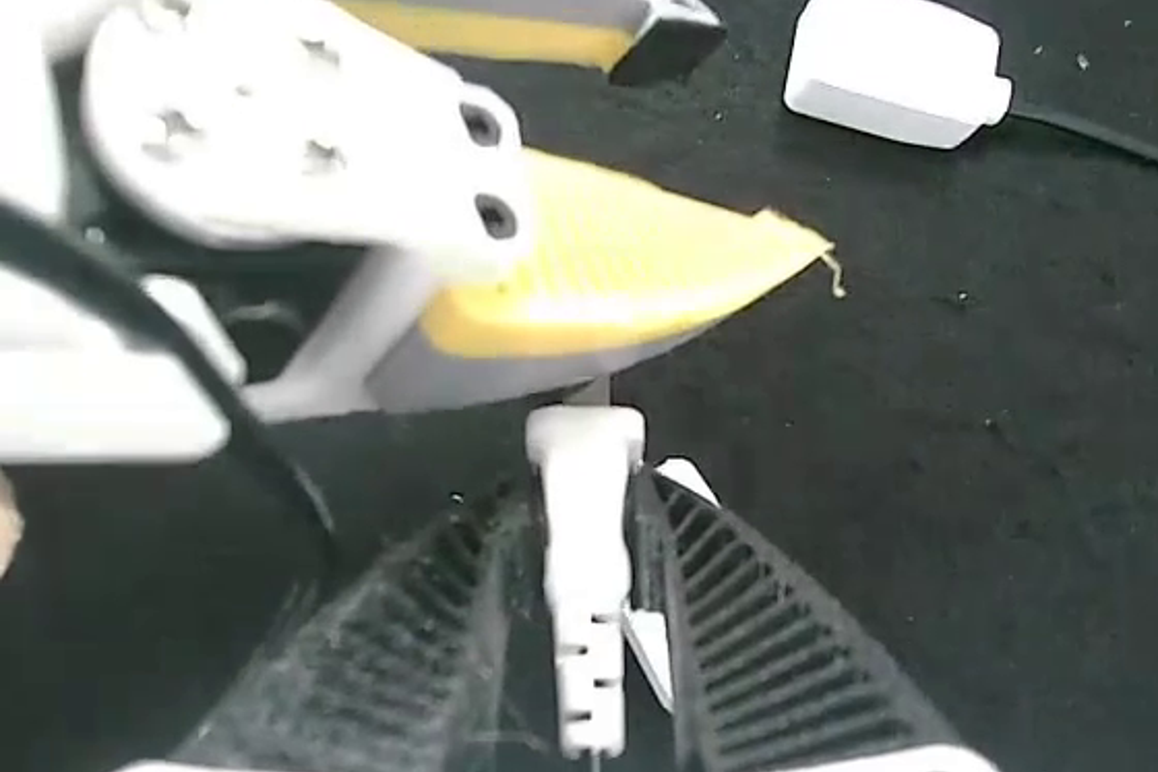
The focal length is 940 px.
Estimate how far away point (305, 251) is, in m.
0.084
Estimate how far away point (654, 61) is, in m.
0.142
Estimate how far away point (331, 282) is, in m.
0.090
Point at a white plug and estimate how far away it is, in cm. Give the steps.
Location: (890, 65)
Edges: (796, 35), (1009, 102)
Apparent span = sqrt((1009 - 796)^2 + (102 - 35)^2) = 223 px
Real span ≈ 5.7 cm
Depth = focal length * real span / apparent span = 940 * 5.7 / 223 = 24.0 cm
